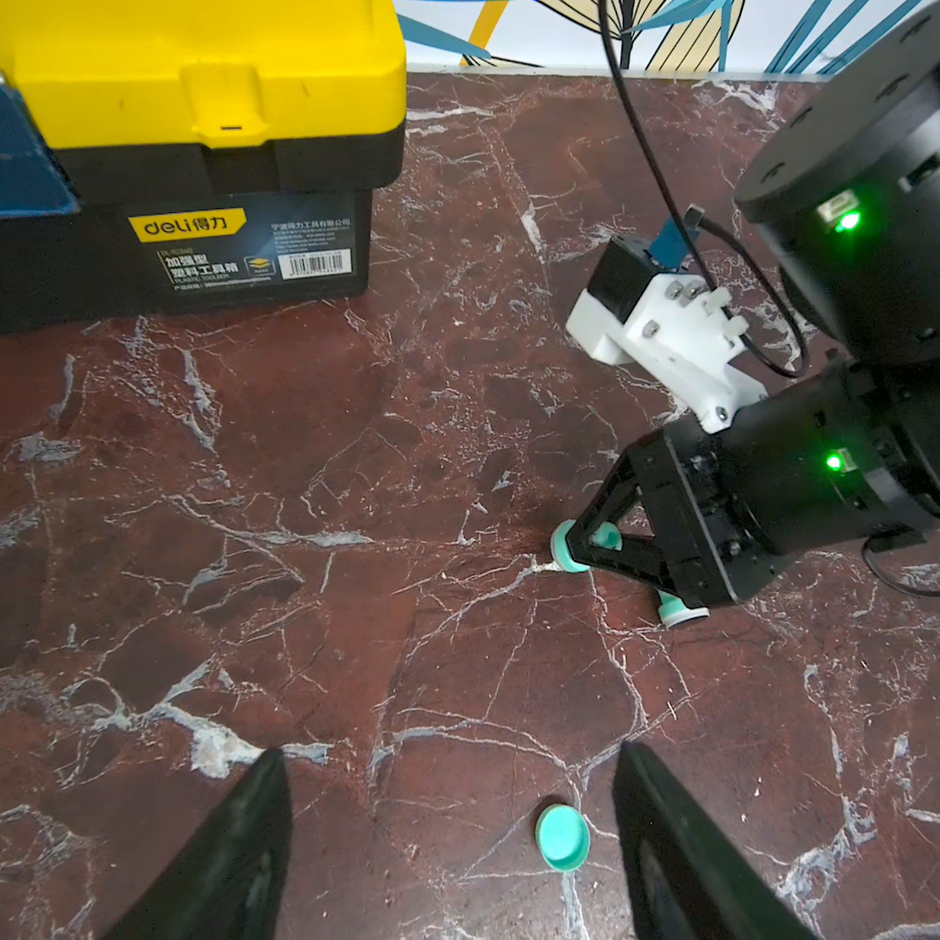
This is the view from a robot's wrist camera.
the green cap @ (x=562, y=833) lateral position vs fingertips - right by 55 mm
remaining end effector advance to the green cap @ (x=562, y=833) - 99 mm
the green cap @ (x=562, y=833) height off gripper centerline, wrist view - down by 189 mm
